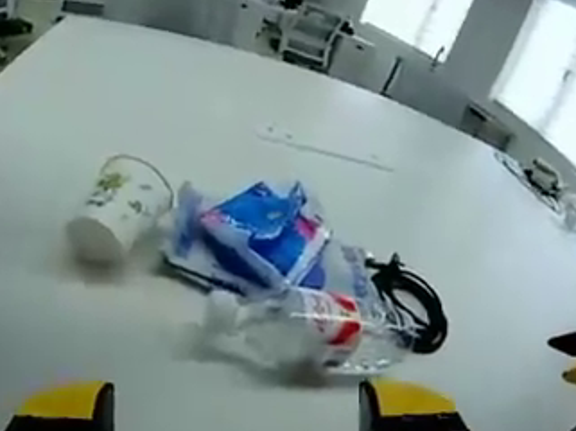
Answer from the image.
Prompt: In the picture, does the path from the bottle @ (295, 329) to the paper cup @ (131, 194) go down or up?
Response: up

Prompt: From what you can see, is the paper cup @ (131, 194) too wide to fit between fingers opened to 12 cm?
Response: no

Prompt: With the paper cup @ (131, 194) as the goal, is the required motion of the bottle @ (295, 329) to the left or to the right in the image?
Response: left

